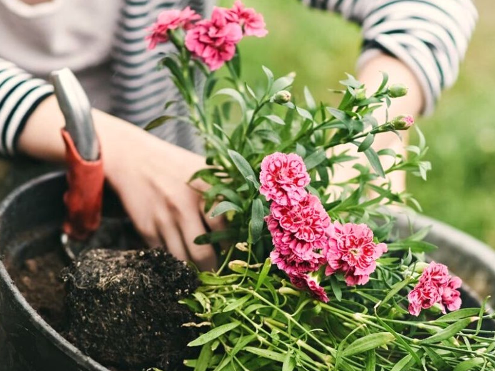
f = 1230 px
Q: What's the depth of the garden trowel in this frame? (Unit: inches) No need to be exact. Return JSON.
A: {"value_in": 41}
